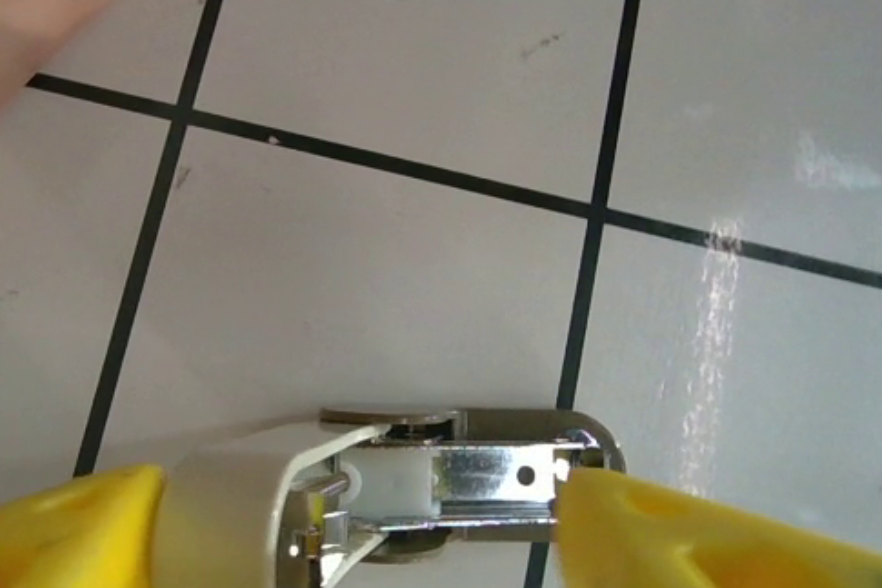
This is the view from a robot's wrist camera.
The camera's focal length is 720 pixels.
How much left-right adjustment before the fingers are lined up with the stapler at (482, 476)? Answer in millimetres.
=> right: 25
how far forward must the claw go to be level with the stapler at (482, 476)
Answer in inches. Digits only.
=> 1.6
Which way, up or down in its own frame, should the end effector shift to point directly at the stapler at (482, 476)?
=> down
